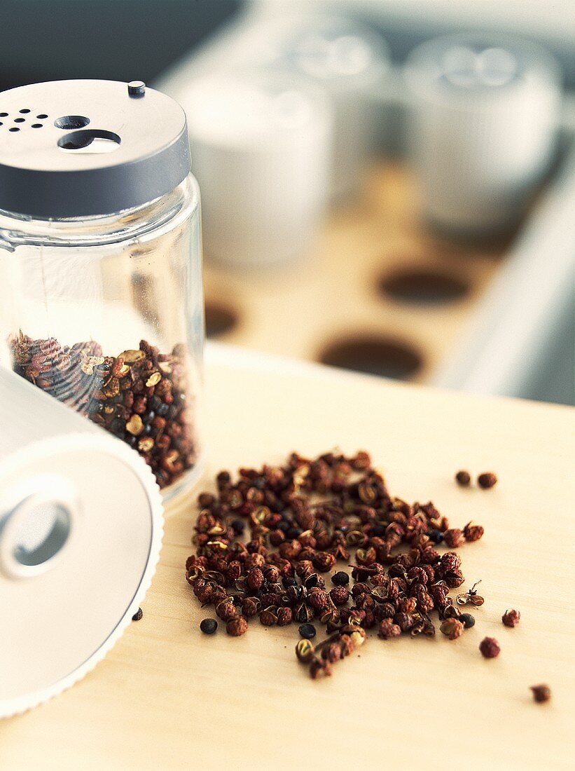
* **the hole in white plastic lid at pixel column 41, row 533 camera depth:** 0.266 meters.
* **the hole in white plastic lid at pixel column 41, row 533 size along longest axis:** 0.014 meters.
